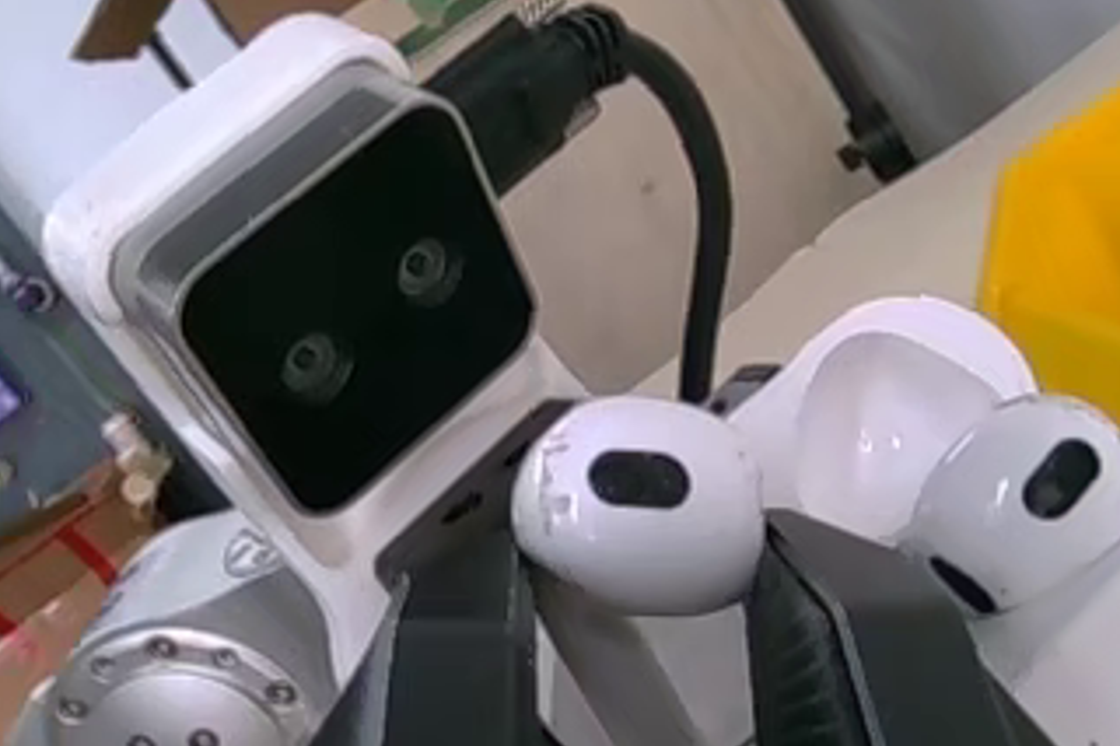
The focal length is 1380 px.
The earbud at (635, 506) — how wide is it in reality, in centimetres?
1.8cm

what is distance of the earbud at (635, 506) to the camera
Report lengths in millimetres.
94mm

